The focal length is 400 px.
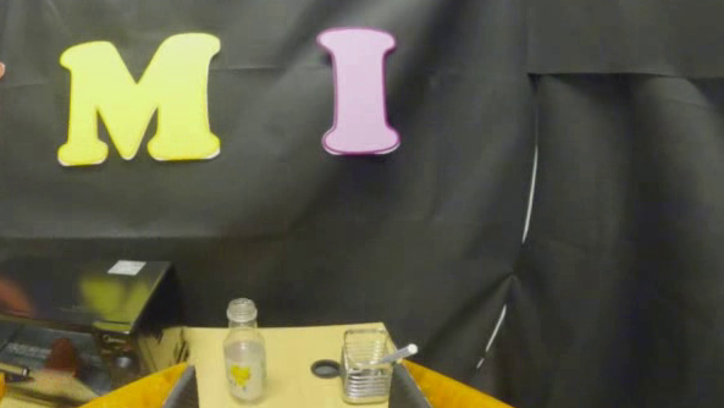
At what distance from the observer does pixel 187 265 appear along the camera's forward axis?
72.1 cm

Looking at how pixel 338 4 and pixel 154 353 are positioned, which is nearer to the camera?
pixel 154 353

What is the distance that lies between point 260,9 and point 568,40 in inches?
25.00

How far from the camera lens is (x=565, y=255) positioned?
2.419 ft

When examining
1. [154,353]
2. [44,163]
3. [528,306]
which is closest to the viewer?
[154,353]

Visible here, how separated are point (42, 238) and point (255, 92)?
0.570 m

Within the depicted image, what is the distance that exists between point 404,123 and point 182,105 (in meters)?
0.438

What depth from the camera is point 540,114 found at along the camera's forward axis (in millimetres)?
810

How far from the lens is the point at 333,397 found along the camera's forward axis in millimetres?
504

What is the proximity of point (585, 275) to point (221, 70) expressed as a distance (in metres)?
0.841

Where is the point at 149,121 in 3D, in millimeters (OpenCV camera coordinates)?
(-403, -189, 663)

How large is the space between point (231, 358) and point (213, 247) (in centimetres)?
34.0

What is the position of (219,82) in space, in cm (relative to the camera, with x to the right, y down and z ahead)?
(-26.2, -26.8, 67.9)

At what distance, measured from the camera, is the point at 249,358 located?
446 mm

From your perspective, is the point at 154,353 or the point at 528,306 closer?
the point at 154,353

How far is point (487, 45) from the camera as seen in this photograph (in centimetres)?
78.1

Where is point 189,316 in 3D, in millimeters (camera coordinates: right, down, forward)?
(-357, 272, 737)

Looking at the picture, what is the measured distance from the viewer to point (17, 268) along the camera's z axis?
437mm

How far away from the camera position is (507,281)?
90.5cm

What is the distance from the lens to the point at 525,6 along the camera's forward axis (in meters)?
0.773

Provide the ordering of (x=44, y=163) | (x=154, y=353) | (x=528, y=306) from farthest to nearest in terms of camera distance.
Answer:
(x=528, y=306) → (x=44, y=163) → (x=154, y=353)

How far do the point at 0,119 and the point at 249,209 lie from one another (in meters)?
0.600
